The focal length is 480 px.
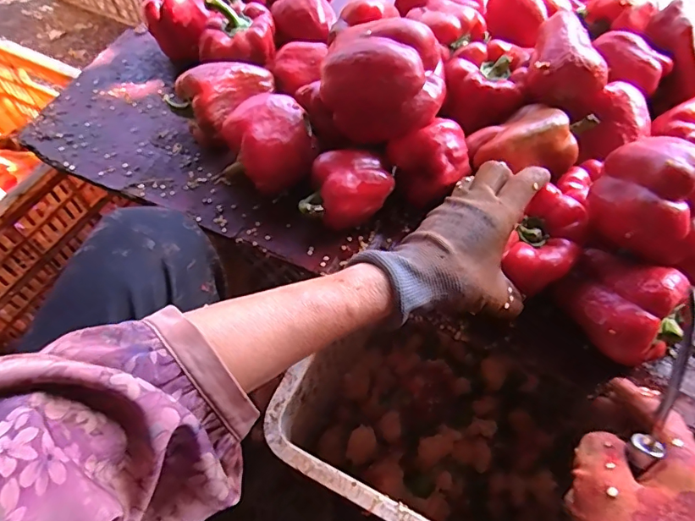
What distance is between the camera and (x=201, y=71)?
45.4cm

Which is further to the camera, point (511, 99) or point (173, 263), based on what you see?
point (511, 99)

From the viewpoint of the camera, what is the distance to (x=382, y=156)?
442mm

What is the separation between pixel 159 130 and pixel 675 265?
0.493m

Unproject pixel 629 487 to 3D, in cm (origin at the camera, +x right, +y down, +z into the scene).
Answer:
(14.4, 11.6, 24.5)

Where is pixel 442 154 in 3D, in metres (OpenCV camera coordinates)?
(0.082, -0.091, 0.412)

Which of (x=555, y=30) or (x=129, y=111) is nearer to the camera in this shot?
(x=555, y=30)

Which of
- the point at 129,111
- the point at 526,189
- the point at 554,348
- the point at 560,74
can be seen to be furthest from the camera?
the point at 554,348

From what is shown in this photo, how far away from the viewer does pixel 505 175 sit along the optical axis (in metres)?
0.373

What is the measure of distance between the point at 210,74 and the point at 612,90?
370 mm

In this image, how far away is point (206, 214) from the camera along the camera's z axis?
463 mm

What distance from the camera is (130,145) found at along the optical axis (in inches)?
20.05

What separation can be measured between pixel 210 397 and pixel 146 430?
1.66 inches

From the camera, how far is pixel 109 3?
1.195 m

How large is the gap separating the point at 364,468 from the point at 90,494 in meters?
0.389

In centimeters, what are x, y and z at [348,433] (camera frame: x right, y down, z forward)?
(0.1, 21.1, 58.4)

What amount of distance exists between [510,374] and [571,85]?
0.425m

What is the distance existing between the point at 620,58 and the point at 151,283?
0.488m

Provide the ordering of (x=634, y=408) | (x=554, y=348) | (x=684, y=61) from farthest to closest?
(x=554, y=348)
(x=684, y=61)
(x=634, y=408)

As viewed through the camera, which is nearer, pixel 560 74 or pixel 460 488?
pixel 560 74

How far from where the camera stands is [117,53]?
0.587 metres

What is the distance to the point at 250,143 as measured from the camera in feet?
1.352

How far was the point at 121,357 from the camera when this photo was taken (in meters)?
0.256
